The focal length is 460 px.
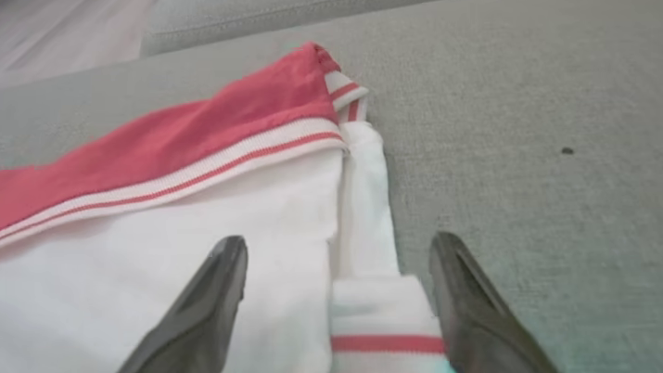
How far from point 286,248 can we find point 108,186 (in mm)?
79

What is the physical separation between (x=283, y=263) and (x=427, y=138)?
0.294ft

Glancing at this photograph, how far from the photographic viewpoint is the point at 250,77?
197mm

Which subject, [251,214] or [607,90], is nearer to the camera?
[251,214]

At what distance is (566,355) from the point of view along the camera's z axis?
12.0 centimetres

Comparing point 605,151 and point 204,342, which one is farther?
point 605,151

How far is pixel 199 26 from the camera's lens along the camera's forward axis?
523mm

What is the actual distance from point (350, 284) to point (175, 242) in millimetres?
63

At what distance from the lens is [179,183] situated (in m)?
0.173

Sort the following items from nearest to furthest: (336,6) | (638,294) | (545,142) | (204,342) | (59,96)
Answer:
(204,342)
(638,294)
(545,142)
(59,96)
(336,6)

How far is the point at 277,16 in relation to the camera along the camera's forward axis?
0.506 m

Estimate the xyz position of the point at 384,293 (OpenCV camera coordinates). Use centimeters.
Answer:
(1.5, 3.0, 12.7)

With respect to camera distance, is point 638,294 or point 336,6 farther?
point 336,6

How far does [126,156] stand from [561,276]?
164 millimetres

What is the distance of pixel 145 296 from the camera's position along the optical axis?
0.140 m

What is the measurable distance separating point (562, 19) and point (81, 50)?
66.64 inches

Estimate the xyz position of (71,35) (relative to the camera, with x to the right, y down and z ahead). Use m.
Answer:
(-0.966, -0.560, 1.722)

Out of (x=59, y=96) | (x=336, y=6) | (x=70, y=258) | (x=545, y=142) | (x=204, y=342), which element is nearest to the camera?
(x=204, y=342)

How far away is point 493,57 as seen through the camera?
0.240 metres

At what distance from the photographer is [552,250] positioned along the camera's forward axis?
144mm

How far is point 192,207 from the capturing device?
0.165 metres

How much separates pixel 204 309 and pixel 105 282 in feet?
0.259

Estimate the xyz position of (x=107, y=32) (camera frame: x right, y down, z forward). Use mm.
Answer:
(-809, -556, 1673)
